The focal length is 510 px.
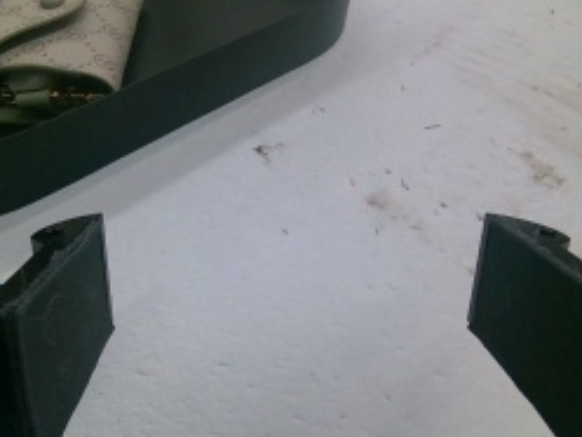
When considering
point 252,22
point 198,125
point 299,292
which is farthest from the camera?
point 252,22

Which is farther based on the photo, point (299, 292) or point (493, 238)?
point (299, 292)

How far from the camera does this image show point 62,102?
0.199m

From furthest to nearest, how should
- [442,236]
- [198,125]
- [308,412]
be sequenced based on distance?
[198,125], [442,236], [308,412]

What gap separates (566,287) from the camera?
8.0cm

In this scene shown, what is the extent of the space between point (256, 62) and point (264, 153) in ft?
0.155

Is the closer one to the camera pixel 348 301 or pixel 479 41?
pixel 348 301

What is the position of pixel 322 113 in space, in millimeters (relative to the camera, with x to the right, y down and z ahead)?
(14, -48, 237)

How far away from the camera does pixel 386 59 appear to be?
279mm

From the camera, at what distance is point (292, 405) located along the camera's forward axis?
0.140 m

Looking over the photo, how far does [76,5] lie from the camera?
210 millimetres

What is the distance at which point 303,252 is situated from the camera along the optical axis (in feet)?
0.587

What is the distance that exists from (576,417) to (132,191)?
0.513ft

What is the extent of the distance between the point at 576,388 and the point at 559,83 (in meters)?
0.246

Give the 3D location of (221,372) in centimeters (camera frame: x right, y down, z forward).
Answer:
(-2.0, 4.4, 14.4)

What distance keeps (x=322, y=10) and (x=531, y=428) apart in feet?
0.638

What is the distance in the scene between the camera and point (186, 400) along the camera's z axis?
137 mm

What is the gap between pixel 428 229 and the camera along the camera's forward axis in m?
0.194

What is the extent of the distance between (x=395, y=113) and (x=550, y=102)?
84 millimetres

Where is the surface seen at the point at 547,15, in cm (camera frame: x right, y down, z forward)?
(16.2, -12.9, 34.2)

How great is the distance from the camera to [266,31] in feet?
0.735

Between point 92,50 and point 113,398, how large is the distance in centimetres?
14.2

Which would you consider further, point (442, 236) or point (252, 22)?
point (252, 22)
